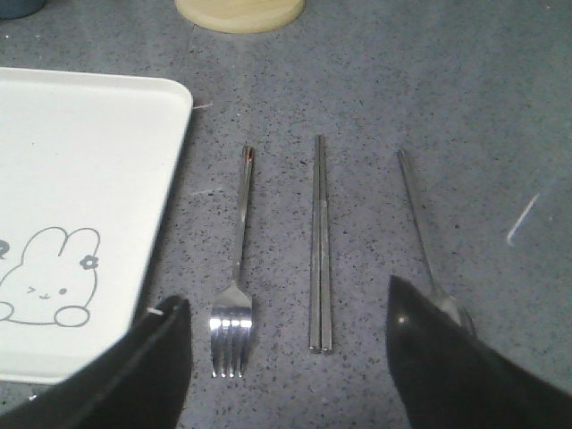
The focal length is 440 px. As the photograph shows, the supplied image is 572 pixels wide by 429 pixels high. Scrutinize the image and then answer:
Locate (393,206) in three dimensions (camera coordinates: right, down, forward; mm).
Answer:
(83, 2, 332)

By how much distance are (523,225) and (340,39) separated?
27.1cm

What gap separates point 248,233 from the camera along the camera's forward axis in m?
0.311

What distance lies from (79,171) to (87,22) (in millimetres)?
225

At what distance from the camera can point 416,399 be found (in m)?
0.098

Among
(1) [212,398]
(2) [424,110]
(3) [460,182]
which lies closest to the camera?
(1) [212,398]

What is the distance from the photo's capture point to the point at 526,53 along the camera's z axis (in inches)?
18.62

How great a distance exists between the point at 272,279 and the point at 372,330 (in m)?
0.070

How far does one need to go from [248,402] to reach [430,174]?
221 millimetres

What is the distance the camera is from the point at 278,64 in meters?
0.443

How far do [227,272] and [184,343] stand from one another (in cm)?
18.5

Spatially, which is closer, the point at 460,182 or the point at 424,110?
the point at 460,182

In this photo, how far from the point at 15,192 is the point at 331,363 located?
25.4cm

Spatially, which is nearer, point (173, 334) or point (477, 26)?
point (173, 334)

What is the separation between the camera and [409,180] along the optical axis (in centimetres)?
34.6

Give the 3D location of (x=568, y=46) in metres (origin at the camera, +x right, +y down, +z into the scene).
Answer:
(0.313, -0.173, 0.485)

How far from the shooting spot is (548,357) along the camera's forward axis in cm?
26.4

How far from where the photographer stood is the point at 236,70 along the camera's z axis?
434mm

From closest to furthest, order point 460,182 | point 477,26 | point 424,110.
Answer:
point 460,182
point 424,110
point 477,26

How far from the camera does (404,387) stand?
0.345ft

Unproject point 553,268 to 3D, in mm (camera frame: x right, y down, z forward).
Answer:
(185, 44, 303)

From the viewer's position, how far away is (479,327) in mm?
274

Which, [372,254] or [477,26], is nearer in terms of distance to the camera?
[372,254]
